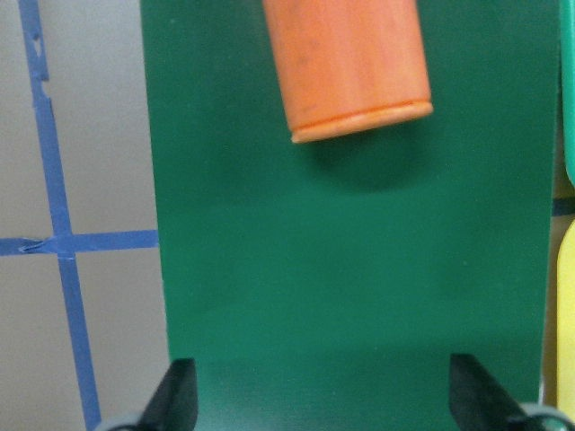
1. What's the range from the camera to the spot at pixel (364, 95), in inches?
~5.0 in
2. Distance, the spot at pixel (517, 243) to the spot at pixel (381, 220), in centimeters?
~5.2 cm
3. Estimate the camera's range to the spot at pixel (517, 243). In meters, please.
~0.158 m
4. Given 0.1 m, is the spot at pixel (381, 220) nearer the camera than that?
no
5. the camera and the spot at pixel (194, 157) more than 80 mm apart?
yes
